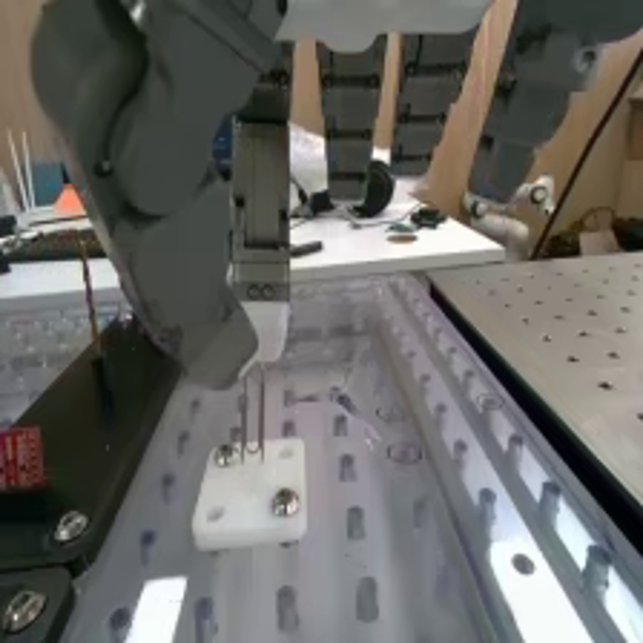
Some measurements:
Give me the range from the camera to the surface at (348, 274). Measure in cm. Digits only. 65.4
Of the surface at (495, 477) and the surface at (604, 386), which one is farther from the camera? surface at (604, 386)
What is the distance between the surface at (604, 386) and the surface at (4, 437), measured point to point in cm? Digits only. 26.9
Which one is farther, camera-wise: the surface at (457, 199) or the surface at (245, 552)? surface at (457, 199)
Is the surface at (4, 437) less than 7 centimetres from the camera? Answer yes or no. no
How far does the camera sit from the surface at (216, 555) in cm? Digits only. 13.2
